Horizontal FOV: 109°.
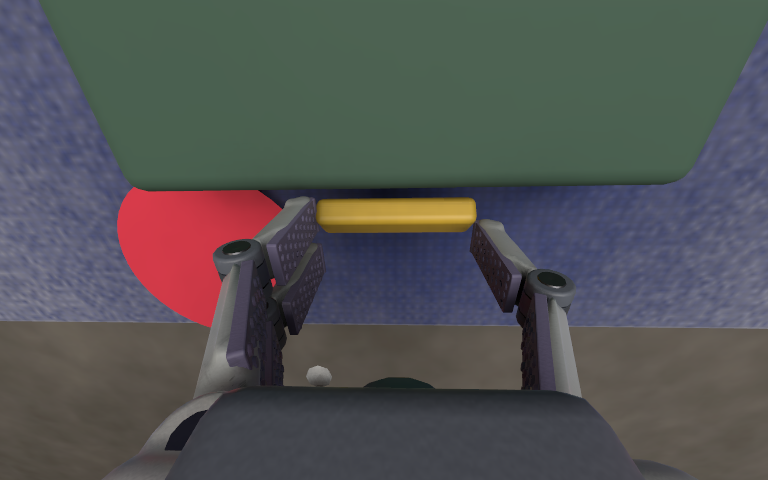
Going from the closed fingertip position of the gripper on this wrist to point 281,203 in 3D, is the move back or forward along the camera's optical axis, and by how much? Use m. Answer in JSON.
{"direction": "forward", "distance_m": 0.075}

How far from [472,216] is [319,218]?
7.4 centimetres

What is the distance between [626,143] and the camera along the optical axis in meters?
0.110

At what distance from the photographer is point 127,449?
430 millimetres

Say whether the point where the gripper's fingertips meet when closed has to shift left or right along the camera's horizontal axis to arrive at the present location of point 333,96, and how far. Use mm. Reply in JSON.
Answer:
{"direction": "left", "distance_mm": 25}

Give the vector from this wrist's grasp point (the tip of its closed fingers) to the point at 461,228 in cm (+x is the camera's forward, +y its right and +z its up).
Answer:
(0.8, 3.4, 1.0)

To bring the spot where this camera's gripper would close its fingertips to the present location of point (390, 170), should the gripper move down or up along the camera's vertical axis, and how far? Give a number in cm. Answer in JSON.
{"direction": "up", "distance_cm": 3.5}

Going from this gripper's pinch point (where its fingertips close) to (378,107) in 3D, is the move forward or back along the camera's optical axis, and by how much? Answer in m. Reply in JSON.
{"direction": "back", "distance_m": 0.025}

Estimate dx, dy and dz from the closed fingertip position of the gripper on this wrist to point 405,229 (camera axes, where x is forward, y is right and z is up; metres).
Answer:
(0.011, 0.006, 0.010)

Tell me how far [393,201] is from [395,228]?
0.048ft

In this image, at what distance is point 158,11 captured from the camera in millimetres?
96

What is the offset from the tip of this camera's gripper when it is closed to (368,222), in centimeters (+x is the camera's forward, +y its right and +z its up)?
(0.2, -1.3, 1.3)

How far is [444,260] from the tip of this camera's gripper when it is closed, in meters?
0.104

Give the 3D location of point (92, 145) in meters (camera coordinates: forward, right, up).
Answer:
(0.192, -0.204, 0.066)

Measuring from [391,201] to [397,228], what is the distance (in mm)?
15

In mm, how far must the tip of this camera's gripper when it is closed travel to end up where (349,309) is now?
143

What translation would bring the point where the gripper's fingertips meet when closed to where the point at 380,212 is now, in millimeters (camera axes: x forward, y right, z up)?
(1, -7, 18)

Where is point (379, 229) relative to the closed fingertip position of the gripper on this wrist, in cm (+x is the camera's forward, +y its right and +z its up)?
(1.1, -0.8, 1.0)

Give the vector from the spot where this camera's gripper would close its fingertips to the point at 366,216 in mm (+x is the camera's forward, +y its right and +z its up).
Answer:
(1, -14, 16)

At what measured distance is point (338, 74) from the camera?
0.338 feet
